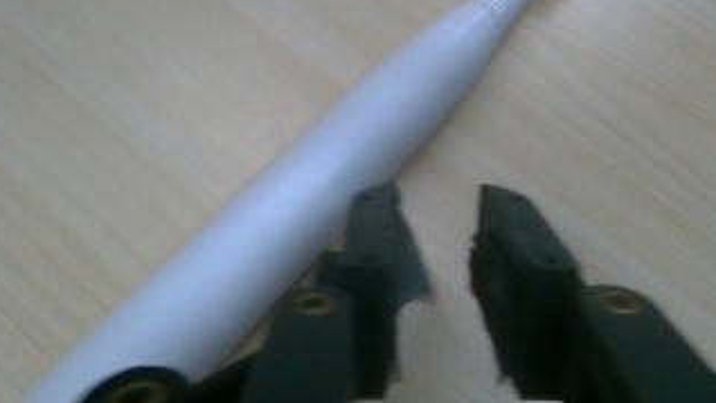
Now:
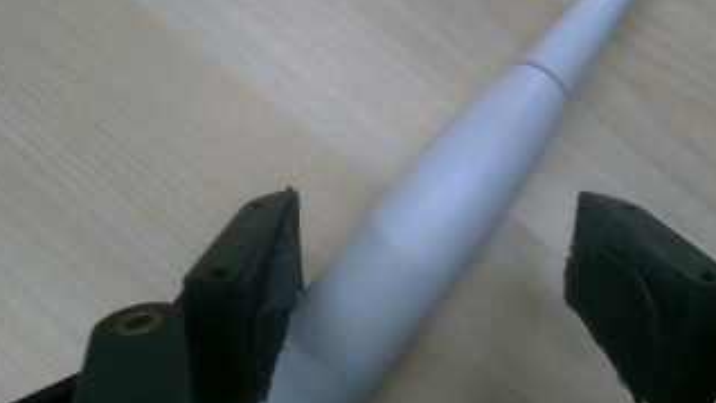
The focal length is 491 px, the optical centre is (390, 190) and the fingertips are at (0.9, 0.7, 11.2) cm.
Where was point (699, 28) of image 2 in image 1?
[598, 12]
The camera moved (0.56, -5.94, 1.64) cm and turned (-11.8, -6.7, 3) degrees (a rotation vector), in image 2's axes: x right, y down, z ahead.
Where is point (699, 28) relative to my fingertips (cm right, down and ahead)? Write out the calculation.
Same point in image 1: (598, 12)
Lens distortion: small
With the camera's turn undone = (598, 12) rotated by (11.8, 6.7, -3) degrees = (684, -145)
Disparity in y = -145 − 28 = -173 px
Pixels from centre = -145 − 190 = -335 px
Depth = (focal length × move down − pixels from centre × move ahead) / disparity = (491 × (-5.94) − (-335) × 1.64) / (-173) = (-2916.54 − (-549.4)) / (-173) = -2367.14 / (-173) = 13.7 cm
Right of the camera = (x − centre x) × depth / focal length = (699 − 390) × 13.7 / 491 = 8.6 cm
Down from the camera = (y − centre y) × depth / focal length = (28 − 190) × 13.7 / 491 = -4.5 cm
From the fingertips = (right, down, depth) − fingertips = (8.6, -4.5, 13.7) − (0.9, 0.7, 11.2) = (7.7, -5.2, 2.5) cm
Would closing now pinch that exact spot? no
